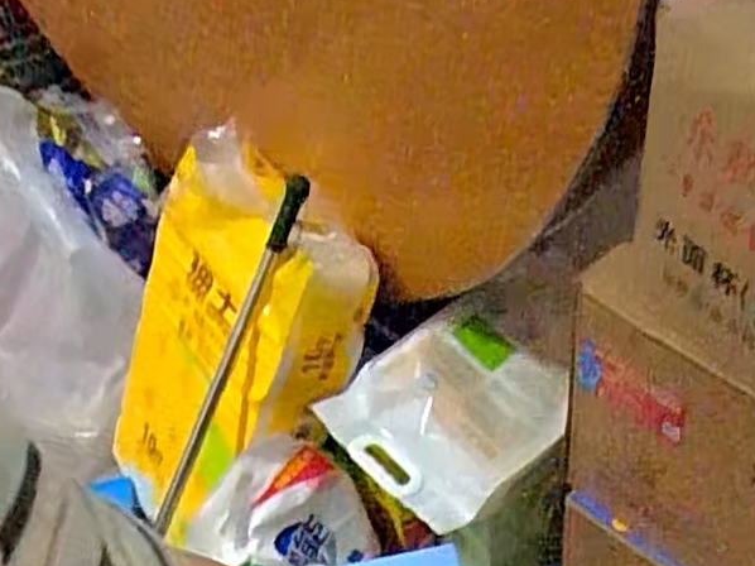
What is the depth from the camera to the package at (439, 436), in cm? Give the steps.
Edges: (375, 486), (527, 346)
True size across the line of sight: about 26.1 cm
Apparent size = sqrt((527 - 375)^2 + (486 - 346)^2) = 207 px
Focal length: about 920 px
Distance from the camera = focal length * true size / apparent size = 920 * 26.1 / 207 = 116.0 cm
